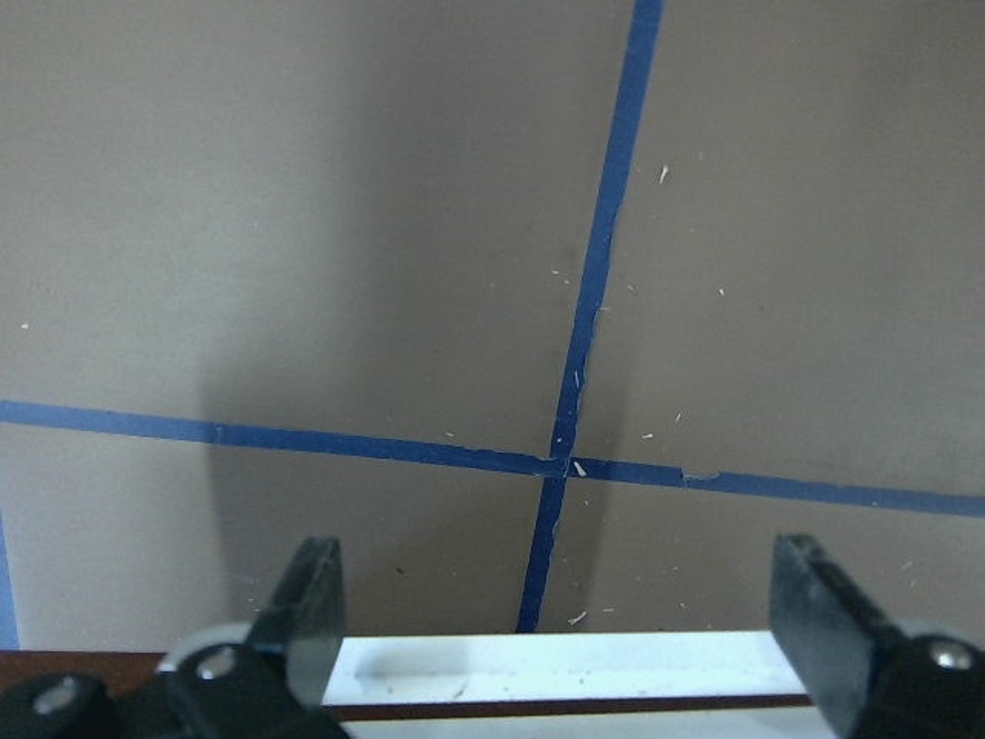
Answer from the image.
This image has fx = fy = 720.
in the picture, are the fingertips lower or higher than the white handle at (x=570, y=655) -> higher
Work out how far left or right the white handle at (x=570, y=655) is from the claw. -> right by 0.5cm
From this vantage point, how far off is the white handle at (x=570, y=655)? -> 18.6cm
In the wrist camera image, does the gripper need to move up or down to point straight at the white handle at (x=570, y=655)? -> down
